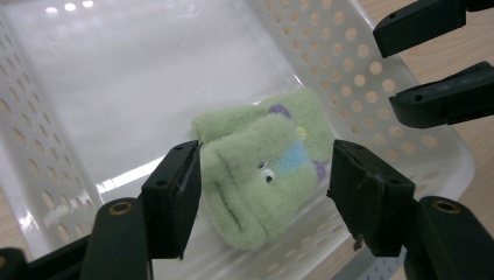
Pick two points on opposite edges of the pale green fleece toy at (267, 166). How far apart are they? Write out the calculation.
Physical span ≈ 8.2 cm
Edge pixels: (252, 106), (284, 231)
Span in the image = √((284 − 252)² + (231 − 106)²) = 129 px
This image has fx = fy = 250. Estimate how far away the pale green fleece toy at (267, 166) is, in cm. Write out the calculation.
Distance = focal length × physical span / span in the image = 250 × 8.2 / 129 = 15.9 cm
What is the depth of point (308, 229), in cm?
19.5
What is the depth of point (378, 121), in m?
0.193
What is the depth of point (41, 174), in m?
0.114
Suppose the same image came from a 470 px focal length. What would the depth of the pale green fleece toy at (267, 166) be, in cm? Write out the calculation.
Distance = focal length × physical span / span in the image = 470 × 8.2 / 129 = 29.9 cm
